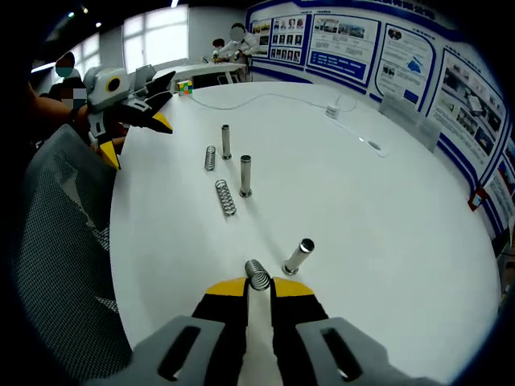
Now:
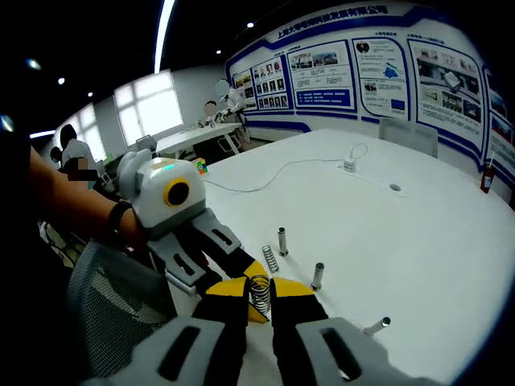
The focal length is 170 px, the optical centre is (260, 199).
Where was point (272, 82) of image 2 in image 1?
[290, 36]
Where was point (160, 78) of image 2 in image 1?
[175, 12]
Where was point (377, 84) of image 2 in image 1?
[396, 71]
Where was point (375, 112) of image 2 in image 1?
[385, 94]
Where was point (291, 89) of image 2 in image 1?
[308, 47]
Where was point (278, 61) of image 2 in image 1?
[302, 18]
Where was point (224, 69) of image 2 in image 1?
[244, 14]
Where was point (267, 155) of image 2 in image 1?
[255, 88]
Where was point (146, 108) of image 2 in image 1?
[153, 39]
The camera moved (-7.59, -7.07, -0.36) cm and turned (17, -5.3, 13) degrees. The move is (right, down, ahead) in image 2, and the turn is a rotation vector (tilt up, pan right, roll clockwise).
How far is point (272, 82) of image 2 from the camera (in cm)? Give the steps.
Match in image 1: (290, 36)
Lens distortion: too large to triangulate
Depth by eye ≈ 266.1 cm
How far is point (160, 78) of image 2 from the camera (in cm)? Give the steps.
Match in image 1: (175, 12)
Lens distortion: too large to triangulate
Depth by eye ≈ 285.3 cm
